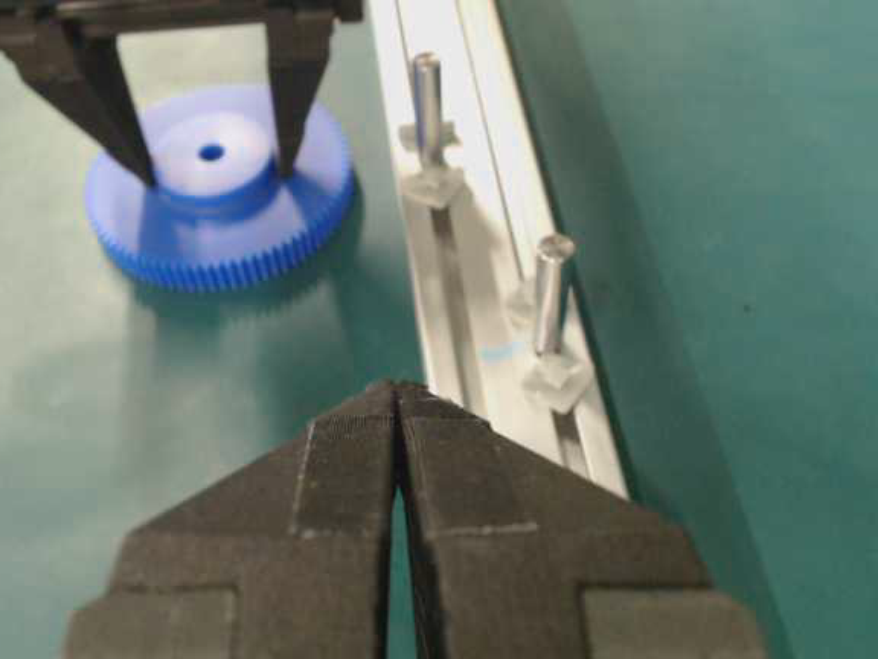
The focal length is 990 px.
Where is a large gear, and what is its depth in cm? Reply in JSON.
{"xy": [223, 225], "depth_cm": 46.1}
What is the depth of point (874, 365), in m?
0.399
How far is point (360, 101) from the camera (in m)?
0.530
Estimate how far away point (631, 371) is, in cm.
40.9
